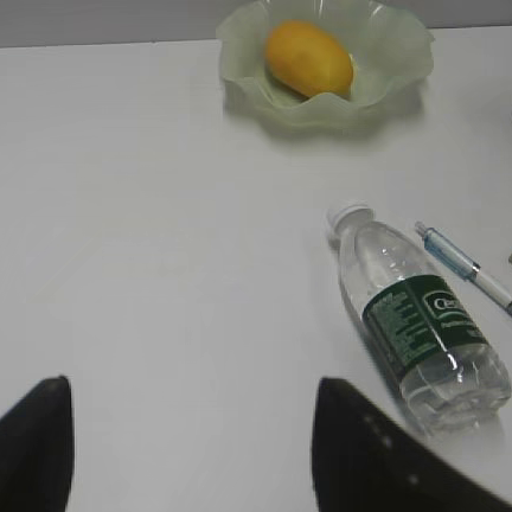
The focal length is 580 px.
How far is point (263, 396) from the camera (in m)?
0.384
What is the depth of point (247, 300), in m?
0.436
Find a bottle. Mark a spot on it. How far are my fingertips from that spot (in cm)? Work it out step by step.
Where the fingertips would meet: pixel (188, 417), depth ≈ 12.0 cm
Bottle: pixel (422, 325), depth ≈ 35.4 cm
Forward = object depth - fingertip depth = 35.4 - 12.0 = 23.4 cm
Right of the fingertips ≈ 14.5 cm
Down from the fingertips ≈ 0.5 cm
Total distance = sqrt(forward^2 + right^2 + down^2) = sqrt(23.4^2 + 14.5^2 + 0.5^2) = 27.5 cm
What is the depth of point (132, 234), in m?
0.488
